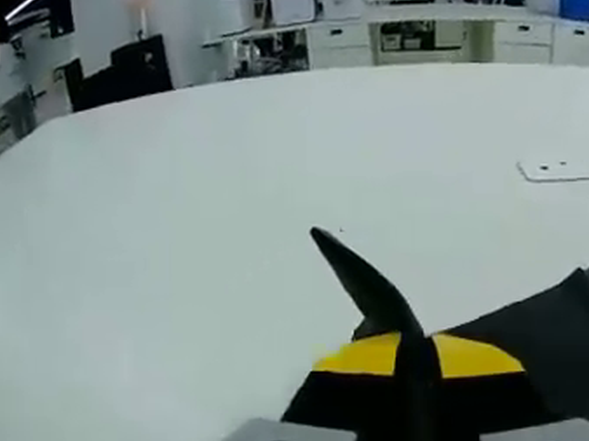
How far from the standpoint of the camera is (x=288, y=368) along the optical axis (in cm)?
25.9

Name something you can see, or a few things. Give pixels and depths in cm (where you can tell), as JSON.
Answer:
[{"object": "dark grey sleeve", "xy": [570, 330], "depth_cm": 20.6}, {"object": "cuff", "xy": [356, 274]}, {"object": "table", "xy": [189, 243], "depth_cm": 41.2}]

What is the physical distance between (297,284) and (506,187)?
0.850ft

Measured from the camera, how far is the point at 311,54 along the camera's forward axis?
210.7 cm

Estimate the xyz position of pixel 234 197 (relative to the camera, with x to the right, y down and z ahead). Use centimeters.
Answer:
(-7.8, -2.7, 47.2)

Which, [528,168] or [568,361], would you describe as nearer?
[568,361]

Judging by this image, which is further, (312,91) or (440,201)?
(312,91)

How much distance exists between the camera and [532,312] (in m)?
0.231

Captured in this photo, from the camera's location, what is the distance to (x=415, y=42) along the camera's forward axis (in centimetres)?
420.7

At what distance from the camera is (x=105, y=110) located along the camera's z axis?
114.1 cm

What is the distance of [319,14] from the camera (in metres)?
2.108

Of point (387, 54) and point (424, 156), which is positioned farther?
point (387, 54)

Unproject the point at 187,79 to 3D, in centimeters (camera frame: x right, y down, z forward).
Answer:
(-81.6, -94.5, 242.4)

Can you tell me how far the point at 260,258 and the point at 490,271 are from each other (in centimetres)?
21.6

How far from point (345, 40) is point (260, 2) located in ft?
2.348

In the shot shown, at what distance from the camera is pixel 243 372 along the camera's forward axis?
0.865 ft

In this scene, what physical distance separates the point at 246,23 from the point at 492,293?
2.410 meters

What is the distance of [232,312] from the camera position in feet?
1.035
